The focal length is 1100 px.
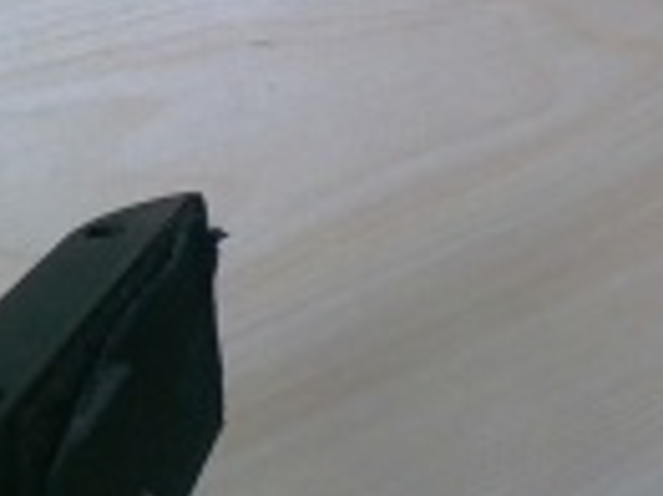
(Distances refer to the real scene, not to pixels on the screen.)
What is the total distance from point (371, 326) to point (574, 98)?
0.232 ft

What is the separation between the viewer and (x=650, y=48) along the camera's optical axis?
25.4cm

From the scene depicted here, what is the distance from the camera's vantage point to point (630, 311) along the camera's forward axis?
25.1 centimetres

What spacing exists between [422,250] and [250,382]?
45mm

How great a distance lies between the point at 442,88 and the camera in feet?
0.785

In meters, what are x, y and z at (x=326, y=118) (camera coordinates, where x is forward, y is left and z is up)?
(0.232, 0.000, 0.027)

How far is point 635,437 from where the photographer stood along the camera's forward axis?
251 millimetres

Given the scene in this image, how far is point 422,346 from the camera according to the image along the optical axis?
0.237 metres

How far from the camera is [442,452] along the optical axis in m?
0.238

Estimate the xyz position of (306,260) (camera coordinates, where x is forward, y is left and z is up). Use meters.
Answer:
(0.230, 0.004, -0.002)

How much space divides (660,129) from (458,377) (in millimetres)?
77

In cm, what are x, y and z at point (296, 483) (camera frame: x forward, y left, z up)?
(22.9, 0.6, -4.8)

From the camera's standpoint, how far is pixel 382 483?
234 millimetres

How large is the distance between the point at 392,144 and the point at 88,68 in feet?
0.207

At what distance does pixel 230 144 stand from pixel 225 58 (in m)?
0.017

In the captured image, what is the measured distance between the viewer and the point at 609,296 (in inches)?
9.82

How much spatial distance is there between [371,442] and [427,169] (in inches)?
2.33

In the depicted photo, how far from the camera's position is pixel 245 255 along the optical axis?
8.95 inches
